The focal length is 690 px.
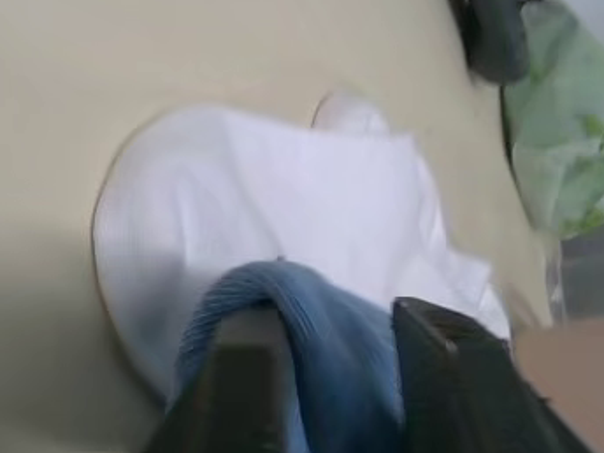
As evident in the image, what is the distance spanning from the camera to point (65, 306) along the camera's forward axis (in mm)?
123

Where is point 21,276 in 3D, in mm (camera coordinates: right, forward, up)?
(-48, 116, -8)

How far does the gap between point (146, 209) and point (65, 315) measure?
3.4cm

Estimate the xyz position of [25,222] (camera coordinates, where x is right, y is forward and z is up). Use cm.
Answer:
(-4.8, 11.9, 0.1)

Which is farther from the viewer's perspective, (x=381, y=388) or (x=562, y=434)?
(x=381, y=388)

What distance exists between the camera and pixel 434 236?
0.30m

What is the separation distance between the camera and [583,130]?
569 mm

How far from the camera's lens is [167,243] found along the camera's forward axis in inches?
5.96

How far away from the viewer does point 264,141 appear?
196 millimetres

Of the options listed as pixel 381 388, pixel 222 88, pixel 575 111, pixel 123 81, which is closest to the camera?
pixel 381 388

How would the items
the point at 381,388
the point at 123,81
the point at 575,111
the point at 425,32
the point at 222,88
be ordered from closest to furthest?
the point at 381,388 → the point at 123,81 → the point at 222,88 → the point at 425,32 → the point at 575,111

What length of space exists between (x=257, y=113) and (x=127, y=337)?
92 mm

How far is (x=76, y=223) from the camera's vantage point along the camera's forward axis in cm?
13.0

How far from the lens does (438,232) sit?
0.31 m

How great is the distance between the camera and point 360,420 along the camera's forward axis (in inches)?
3.61

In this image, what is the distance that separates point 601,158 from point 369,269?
0.45m

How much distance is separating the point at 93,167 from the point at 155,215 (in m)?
0.02

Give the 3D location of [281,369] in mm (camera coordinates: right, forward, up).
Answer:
(-2, 73, -15)

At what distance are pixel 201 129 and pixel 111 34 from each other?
0.03m

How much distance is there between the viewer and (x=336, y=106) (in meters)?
0.26

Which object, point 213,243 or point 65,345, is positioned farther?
point 213,243
